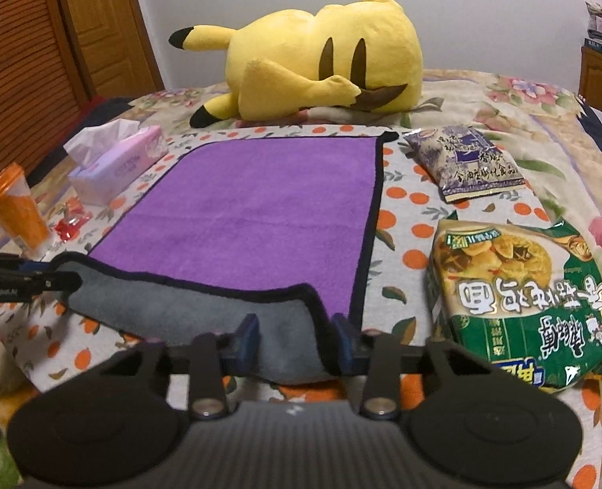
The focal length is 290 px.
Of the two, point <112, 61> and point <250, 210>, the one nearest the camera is point <250, 210>.
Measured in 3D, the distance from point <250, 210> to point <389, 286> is 15.4 centimetres.
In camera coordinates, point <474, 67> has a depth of 111.6 centimetres.
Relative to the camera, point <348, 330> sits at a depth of 10.6 centimetres.
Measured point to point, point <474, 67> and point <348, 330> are 164.1 centimetres apart.
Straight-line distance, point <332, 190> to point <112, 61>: 176.5 centimetres.
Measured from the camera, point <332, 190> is 29.3 centimetres away.
